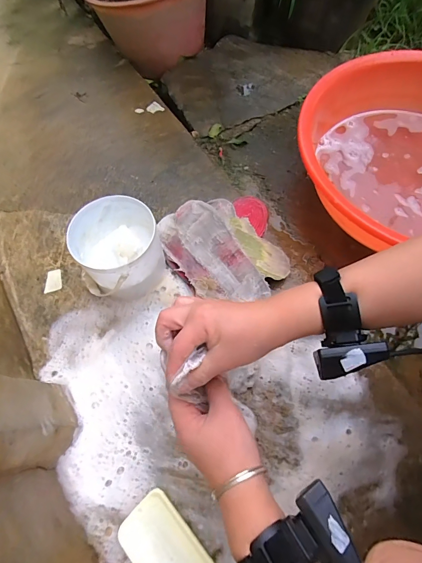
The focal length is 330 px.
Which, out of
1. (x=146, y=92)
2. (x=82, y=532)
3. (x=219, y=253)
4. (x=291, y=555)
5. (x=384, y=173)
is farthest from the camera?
(x=146, y=92)

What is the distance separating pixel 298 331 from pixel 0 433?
28.5 centimetres

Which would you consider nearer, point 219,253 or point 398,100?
point 219,253

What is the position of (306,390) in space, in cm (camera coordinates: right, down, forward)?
(14.7, 16.0, 52.1)

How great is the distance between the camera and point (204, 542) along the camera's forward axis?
0.454m

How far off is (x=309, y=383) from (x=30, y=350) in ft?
1.424

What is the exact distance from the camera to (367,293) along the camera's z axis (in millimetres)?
310

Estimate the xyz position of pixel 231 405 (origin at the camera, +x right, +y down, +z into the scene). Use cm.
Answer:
(2.2, 12.2, 35.9)

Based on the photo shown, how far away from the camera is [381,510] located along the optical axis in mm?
468

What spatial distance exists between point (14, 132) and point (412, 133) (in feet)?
2.990

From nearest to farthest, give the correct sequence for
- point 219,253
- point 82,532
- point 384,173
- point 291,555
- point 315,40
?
1. point 291,555
2. point 82,532
3. point 219,253
4. point 384,173
5. point 315,40

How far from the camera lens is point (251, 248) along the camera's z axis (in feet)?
1.894

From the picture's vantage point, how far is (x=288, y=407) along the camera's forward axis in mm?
511

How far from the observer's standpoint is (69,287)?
23.31 inches

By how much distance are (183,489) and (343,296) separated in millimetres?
341

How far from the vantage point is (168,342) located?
1.199 ft

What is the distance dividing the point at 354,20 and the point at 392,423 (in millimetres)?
992

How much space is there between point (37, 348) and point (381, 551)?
0.539 m

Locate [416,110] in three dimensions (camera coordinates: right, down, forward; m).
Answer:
(0.468, -0.389, 0.680)

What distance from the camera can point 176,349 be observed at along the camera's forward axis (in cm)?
33.9

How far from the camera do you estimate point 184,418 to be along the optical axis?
0.360 meters

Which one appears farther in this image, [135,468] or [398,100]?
[398,100]

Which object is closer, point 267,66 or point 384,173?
point 384,173
